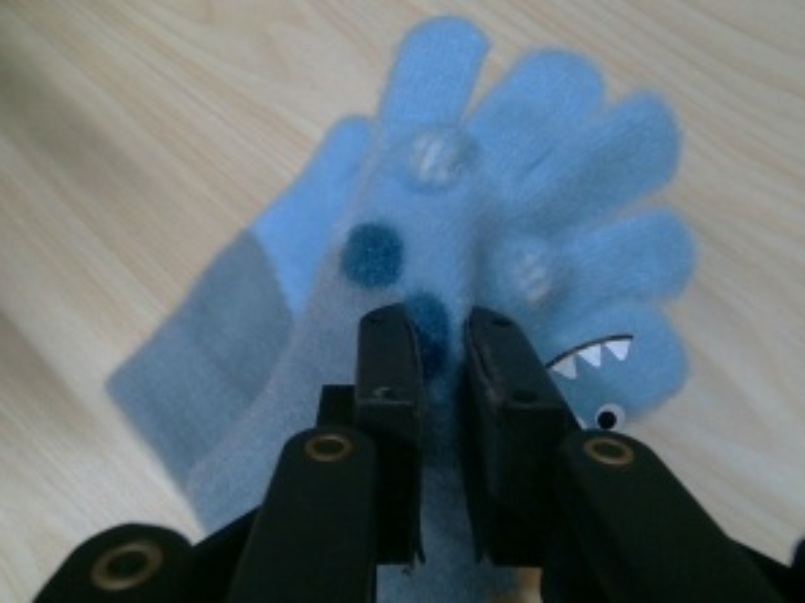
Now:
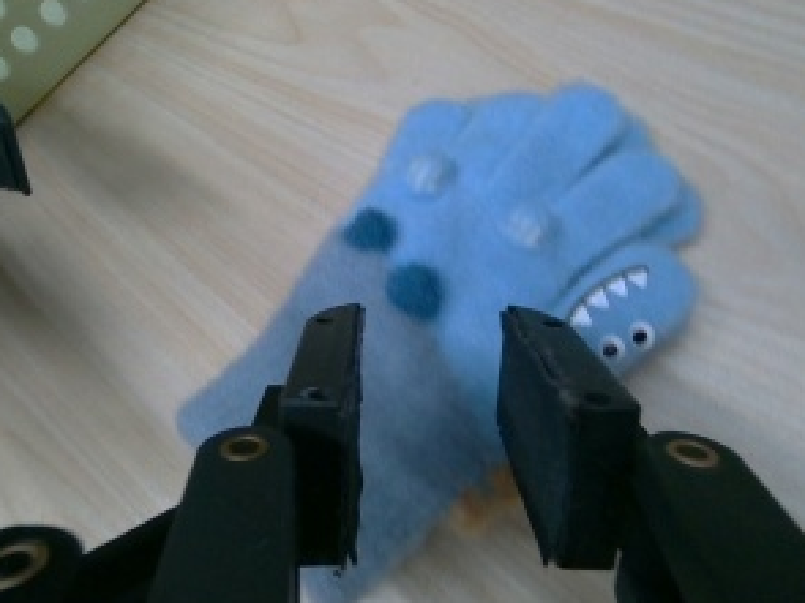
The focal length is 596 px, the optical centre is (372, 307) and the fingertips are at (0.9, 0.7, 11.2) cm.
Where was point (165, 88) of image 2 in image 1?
[74, 45]
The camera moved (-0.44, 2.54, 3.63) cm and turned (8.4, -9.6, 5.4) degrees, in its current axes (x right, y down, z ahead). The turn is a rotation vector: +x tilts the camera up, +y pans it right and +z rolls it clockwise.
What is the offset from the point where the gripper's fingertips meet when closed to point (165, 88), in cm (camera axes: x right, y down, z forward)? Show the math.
Same point in image 1: (74, 45)
Lens distortion: small
Without the rotation = (74, 45) rotated by (-8.4, 9.6, -5.4) degrees = (184, 178)
Shift in y = 178 − 88 = 90 px
Pixels from centre = 178 − 307 = -129 px
Depth = (focal length × move down − pixels from centre × move ahead) ÷ shift = (596 × 2.54 − (-129) × 3.63) ÷ 90 = (1513.84 − (-468.27)) ÷ 90 = 1982.11 ÷ 90 = 22.0 cm
Right of the camera = (x − centre x) × depth ÷ focal length = (165 − 372) × 22.0 ÷ 596 = -7.6 cm
Down from the camera = (y − centre y) × depth ÷ focal length = (88 − 307) × 22.0 ÷ 596 = -8.1 cm
Offset = (right, down, depth) − fingertips = (-7.6, -8.1, 22.0) − (0.9, 0.7, 11.2) = (-8.5, -8.8, 10.8) cm
Is that point where the fingertips would close? no
